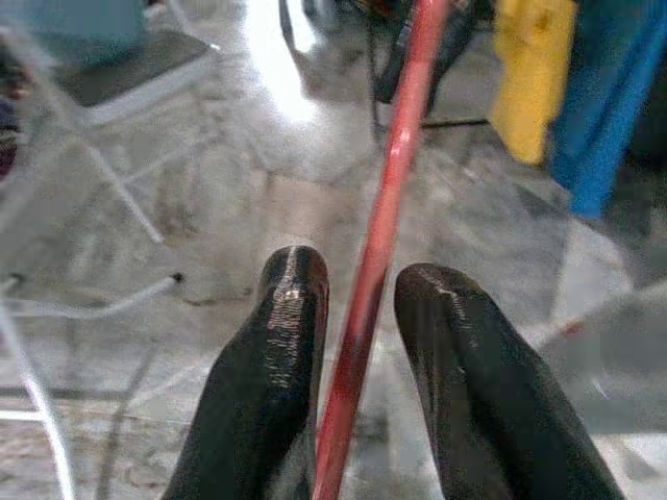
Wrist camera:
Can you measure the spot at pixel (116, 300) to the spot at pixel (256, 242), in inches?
Around 15.0 inches.

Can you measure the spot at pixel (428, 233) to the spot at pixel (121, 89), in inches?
Around 31.8 inches.

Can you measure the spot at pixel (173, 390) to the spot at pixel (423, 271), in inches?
Around 37.0 inches.

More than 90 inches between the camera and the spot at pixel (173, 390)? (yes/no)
no

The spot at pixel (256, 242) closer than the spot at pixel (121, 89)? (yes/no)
no

